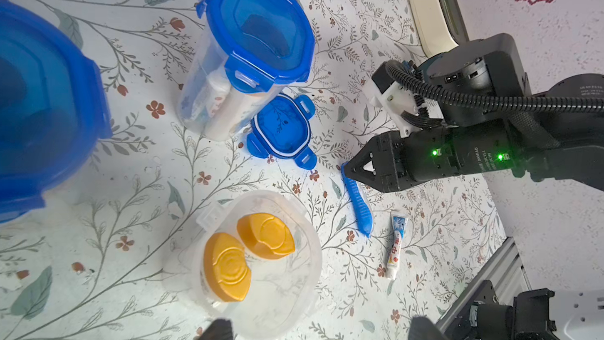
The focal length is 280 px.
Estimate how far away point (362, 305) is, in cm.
36.8
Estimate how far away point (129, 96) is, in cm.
26.6
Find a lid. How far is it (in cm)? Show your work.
Pixel: (30, 112)
Edges: (29, 11), (29, 209)
Size in pixels = 209 - 11 = 198 px
Real size ~ 8.7 cm
Distance from the camera = focal length * real size / size in pixels = 280 * 8.7 / 198 = 12.3 cm
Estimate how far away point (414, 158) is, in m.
0.32
